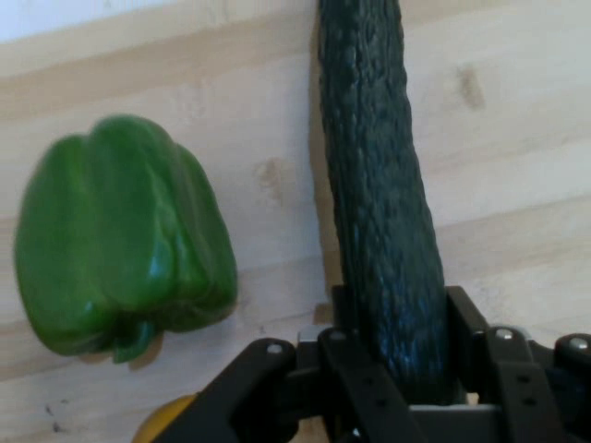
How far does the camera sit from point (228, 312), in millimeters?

I'd say 234 millimeters.

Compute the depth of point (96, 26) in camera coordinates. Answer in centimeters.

About 29.2 centimeters from the camera.

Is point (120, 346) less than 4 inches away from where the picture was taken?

no

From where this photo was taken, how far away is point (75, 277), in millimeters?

About 191 millimeters from the camera.

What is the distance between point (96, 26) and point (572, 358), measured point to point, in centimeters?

About 26.7 centimeters.

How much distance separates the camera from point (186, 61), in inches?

The depth is 11.0 inches.

